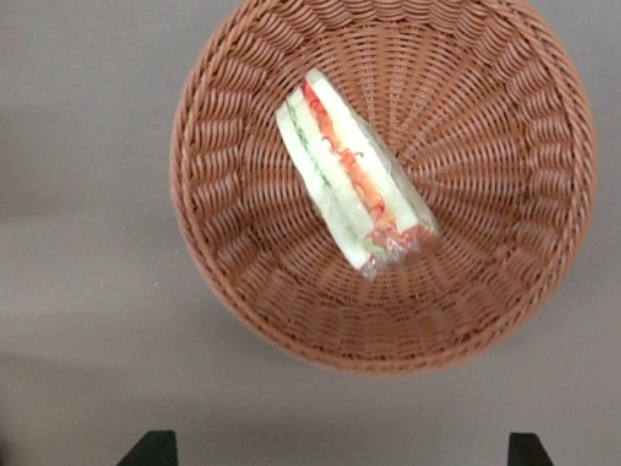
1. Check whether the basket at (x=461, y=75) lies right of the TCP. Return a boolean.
True
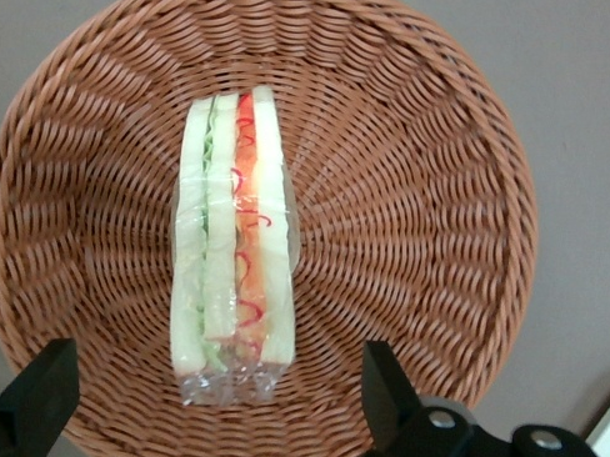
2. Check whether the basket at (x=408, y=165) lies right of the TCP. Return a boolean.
True
